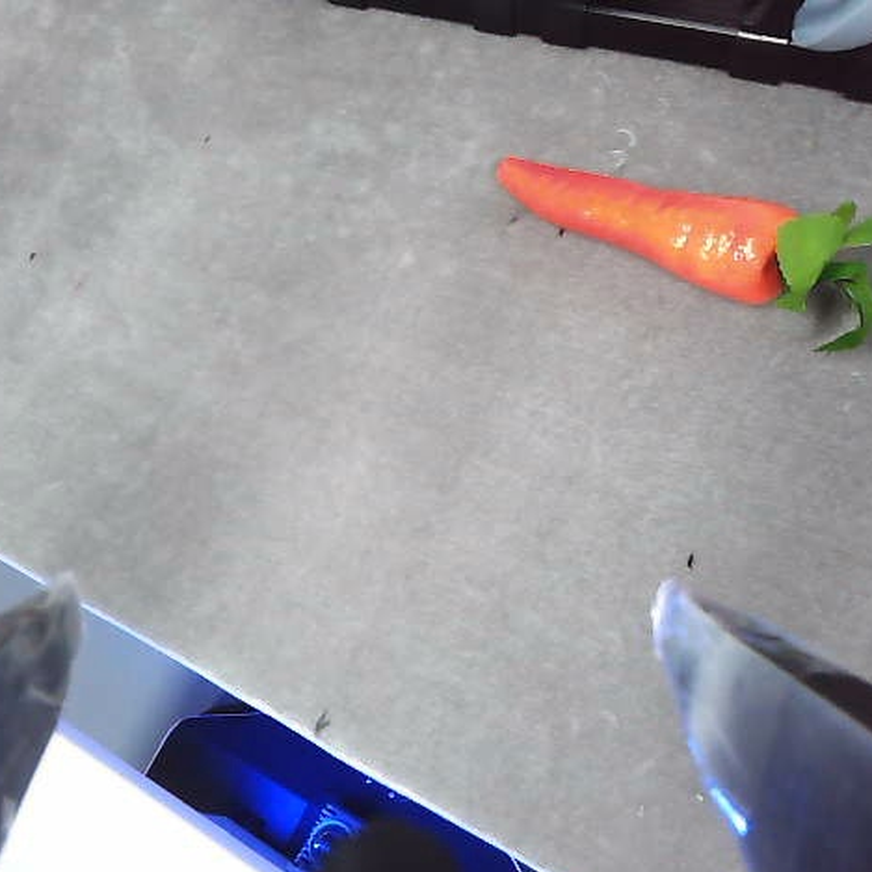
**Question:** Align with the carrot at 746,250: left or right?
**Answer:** right

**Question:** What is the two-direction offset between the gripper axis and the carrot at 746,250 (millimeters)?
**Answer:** right 146 millimeters and up 24 millimeters

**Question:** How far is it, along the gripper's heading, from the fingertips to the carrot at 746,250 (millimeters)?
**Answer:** roughly 220 millimeters

